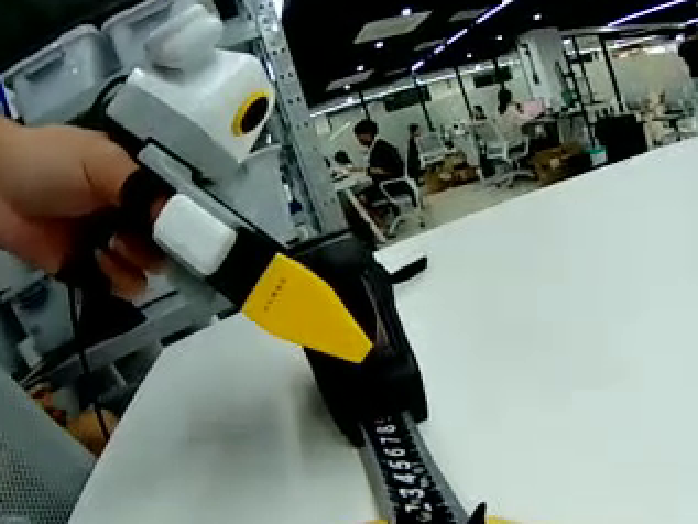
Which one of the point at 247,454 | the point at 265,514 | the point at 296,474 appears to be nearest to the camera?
the point at 265,514

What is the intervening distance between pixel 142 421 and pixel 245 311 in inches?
8.45

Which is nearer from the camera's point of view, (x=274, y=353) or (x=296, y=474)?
(x=296, y=474)

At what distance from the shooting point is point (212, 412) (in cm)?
28.9

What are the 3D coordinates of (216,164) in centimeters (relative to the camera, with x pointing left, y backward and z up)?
(6.8, -22.6, 5.0)

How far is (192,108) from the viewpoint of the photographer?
0.205 metres

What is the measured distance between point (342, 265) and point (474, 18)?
584.5 cm

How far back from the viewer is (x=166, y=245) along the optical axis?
178 millimetres

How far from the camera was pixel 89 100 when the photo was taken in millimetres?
885

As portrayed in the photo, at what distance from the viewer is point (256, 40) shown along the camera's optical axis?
95.8 cm

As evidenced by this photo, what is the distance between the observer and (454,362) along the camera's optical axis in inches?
9.14

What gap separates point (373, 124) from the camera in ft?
17.461

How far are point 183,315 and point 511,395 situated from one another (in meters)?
0.933

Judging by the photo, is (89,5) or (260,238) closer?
(260,238)

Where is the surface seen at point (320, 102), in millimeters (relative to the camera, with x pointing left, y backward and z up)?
(402, -5494, 1953)

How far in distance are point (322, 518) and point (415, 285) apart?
253 millimetres

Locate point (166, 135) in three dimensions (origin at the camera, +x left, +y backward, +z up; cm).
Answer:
(8.9, -20.6, 6.1)

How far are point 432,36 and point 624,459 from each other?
5.898 m

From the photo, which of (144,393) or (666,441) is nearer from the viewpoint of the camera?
(666,441)

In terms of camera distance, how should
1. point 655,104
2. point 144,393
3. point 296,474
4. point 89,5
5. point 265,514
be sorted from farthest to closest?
point 655,104, point 89,5, point 144,393, point 296,474, point 265,514

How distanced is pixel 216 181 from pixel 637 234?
0.294 meters

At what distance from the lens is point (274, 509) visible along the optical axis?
16.9 centimetres

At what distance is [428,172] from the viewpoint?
5365 mm
